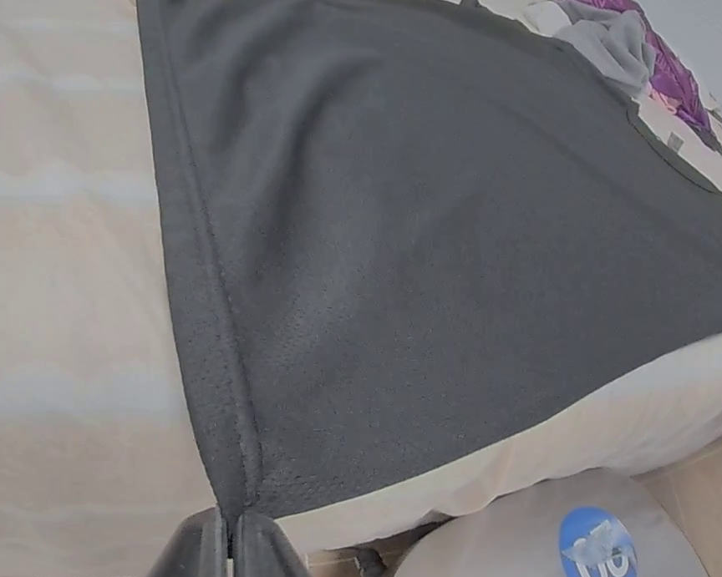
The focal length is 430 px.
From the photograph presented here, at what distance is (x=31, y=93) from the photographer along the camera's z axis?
0.475 ft

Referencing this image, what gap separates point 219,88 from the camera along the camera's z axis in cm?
18.3

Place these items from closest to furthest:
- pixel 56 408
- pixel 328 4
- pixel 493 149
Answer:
1. pixel 56 408
2. pixel 493 149
3. pixel 328 4

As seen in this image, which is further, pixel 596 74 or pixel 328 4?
pixel 596 74

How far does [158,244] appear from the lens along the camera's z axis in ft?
0.42

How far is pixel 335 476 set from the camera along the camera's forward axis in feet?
0.38

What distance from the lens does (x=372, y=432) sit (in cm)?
12.7

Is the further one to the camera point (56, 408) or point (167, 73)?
point (167, 73)

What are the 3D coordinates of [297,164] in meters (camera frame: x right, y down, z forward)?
(-0.024, -0.050, 0.173)

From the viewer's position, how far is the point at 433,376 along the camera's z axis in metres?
0.15

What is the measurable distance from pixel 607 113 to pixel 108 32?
452 millimetres

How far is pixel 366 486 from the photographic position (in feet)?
0.39

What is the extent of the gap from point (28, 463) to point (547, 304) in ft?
0.69

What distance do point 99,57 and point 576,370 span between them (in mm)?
270

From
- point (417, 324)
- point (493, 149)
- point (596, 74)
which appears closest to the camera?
point (417, 324)

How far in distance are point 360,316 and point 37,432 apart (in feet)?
0.36

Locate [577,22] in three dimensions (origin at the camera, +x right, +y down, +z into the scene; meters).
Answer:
(0.381, -0.427, 0.648)

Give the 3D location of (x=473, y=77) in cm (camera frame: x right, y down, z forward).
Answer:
(8.6, -14.9, 30.0)

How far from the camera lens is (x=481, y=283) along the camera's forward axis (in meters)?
0.18

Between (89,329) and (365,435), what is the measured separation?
0.284 ft

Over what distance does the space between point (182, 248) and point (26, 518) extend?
0.12 m

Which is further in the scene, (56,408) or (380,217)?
(380,217)

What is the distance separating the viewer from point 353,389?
0.432ft
